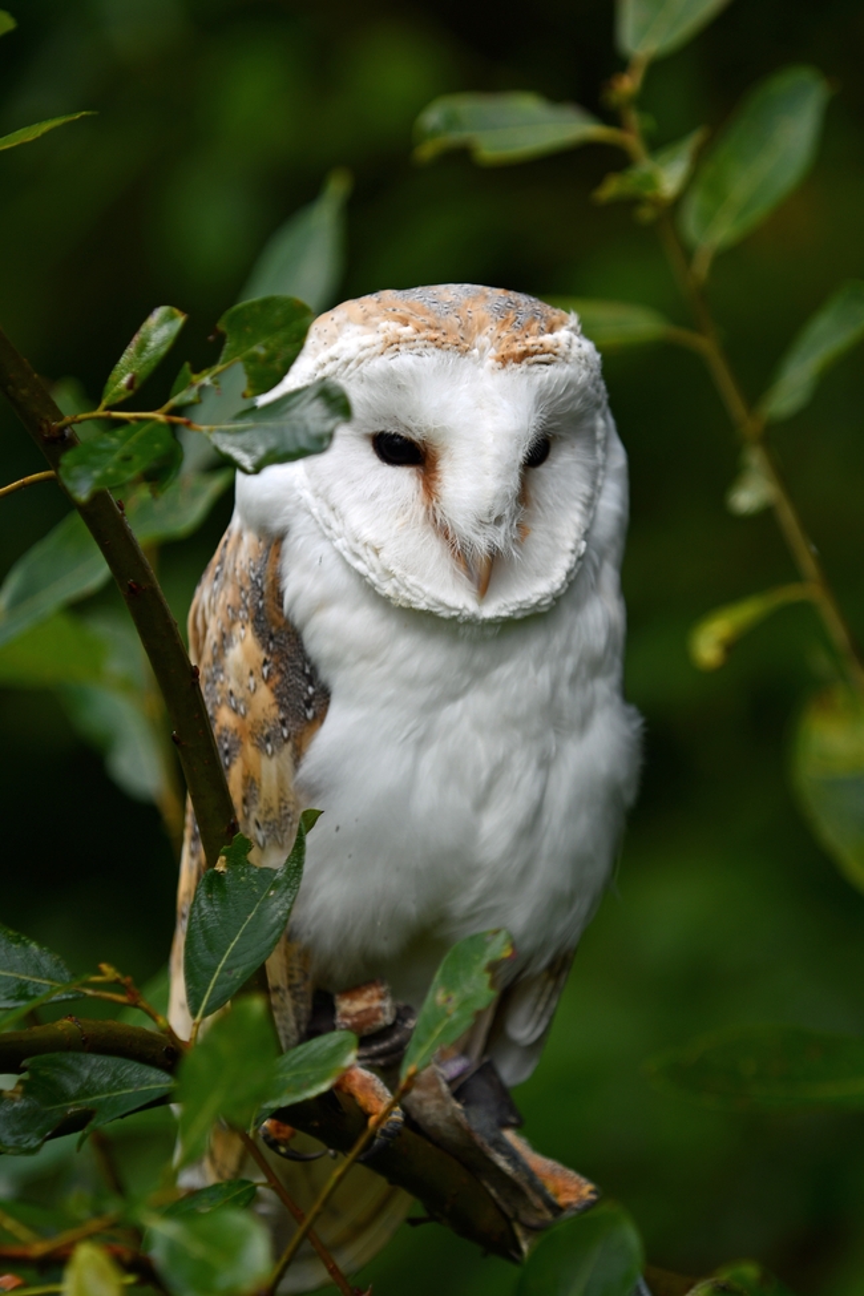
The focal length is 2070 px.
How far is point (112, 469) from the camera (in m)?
0.44
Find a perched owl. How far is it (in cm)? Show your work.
Position in the image: (427, 691)
Endpoints: (355, 1266), (451, 285)
Size in the image = √((451 − 355)² + (1266 − 285)²) = 986 px
Real size ≈ 31.0 cm
Depth = focal length × real size ÷ size in the image = 2070 × 31.0 ÷ 986 = 65.1 cm
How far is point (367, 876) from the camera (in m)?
0.66
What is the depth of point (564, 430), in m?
0.65
